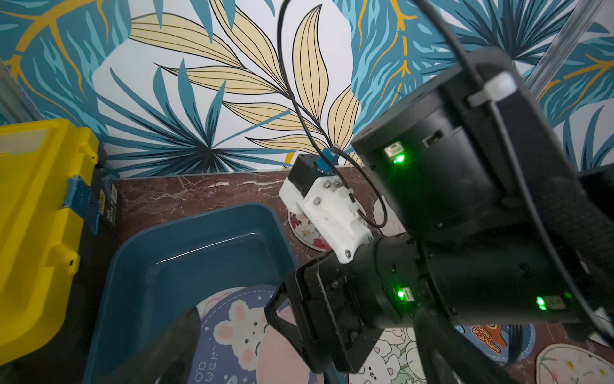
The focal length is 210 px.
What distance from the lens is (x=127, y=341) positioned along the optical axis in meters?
0.283

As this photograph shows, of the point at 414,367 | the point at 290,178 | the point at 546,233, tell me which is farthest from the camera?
the point at 414,367

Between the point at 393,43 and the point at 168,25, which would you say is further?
the point at 393,43

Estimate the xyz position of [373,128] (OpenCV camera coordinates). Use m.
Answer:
(0.032, -0.028, 0.103)

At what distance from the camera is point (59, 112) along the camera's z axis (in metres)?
0.440

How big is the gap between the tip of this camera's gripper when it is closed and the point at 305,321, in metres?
0.061

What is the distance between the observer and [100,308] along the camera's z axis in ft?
0.865

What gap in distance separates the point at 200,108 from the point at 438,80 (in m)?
0.513

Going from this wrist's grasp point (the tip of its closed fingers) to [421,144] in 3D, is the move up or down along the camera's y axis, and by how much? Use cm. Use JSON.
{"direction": "up", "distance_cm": 6.8}

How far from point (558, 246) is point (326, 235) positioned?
0.388 ft

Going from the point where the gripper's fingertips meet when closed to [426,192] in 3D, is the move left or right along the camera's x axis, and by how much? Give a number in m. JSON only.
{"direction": "right", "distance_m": 0.052}

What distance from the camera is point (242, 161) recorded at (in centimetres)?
59.0

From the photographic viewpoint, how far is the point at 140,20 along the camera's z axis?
0.378m

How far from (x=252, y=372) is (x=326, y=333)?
20.8cm

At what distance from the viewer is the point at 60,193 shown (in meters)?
0.274

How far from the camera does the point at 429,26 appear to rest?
1.574 feet

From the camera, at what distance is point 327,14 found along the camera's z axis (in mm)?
429

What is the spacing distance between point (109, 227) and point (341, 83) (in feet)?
1.780

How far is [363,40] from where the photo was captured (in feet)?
1.544

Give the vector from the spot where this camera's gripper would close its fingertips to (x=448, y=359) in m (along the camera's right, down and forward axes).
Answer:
(0.048, 0.003, -0.023)

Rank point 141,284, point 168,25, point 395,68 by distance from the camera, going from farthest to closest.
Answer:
point 395,68 > point 168,25 > point 141,284

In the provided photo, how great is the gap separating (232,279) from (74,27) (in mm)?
486

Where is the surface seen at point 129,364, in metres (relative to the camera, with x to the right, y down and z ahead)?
(-0.052, 0.048, 0.063)

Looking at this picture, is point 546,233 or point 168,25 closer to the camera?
point 546,233

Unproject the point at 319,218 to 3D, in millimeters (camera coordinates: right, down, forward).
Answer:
(11, 21, 178)

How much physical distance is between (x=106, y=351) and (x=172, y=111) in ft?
1.367

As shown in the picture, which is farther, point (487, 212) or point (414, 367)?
point (414, 367)
